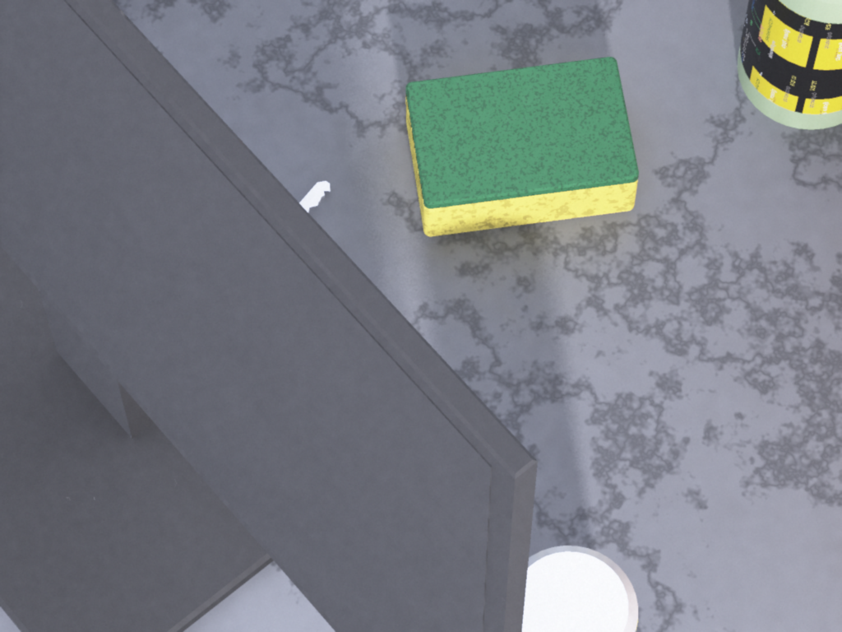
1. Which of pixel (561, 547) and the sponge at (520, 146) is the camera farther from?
the sponge at (520, 146)
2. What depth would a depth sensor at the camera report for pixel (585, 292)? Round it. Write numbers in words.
one hundred twenty-nine centimetres
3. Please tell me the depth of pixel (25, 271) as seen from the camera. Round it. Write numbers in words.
one hundred fifteen centimetres
